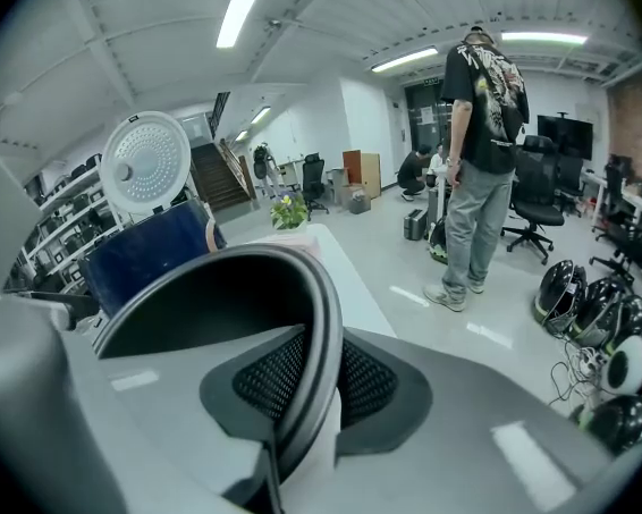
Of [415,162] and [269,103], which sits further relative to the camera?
[269,103]

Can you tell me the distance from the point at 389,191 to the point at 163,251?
12.945ft

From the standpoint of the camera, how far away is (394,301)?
115.9 cm

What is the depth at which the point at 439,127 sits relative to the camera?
3.062m

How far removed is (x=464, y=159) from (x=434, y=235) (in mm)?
813

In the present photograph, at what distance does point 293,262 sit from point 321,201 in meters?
3.481

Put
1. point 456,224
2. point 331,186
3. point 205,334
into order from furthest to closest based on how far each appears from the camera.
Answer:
point 331,186 → point 456,224 → point 205,334

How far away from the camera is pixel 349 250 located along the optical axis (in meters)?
1.846

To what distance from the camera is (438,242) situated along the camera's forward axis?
4.334 ft

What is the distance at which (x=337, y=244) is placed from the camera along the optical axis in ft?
1.465

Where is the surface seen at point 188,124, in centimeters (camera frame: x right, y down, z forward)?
(-493.0, -479.0, 432.1)

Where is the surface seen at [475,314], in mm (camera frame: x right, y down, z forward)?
(994, 393, 869)

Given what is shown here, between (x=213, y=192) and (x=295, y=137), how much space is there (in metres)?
2.881

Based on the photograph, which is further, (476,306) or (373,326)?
(476,306)

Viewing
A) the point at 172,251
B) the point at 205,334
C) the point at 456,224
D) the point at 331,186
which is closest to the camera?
the point at 205,334

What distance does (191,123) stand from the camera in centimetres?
435.0

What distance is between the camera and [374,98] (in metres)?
2.635

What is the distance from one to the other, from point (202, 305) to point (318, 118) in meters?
3.997

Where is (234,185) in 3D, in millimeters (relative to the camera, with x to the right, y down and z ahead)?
(-2727, -2200, 4770)

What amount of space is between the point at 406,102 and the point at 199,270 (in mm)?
5652

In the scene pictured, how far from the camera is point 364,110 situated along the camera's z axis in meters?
2.621

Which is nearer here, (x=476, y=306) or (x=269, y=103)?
(x=476, y=306)

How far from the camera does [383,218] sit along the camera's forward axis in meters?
2.355
